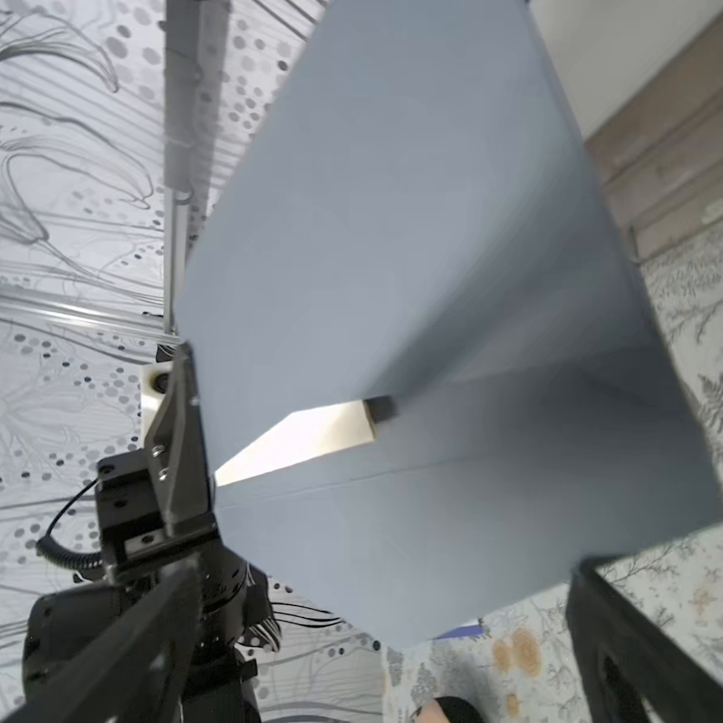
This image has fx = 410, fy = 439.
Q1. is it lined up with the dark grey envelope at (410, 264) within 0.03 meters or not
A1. No

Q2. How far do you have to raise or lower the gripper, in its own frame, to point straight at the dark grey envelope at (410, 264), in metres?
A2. Up: 0.06 meters

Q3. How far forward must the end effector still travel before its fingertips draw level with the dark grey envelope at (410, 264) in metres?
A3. 0.04 meters

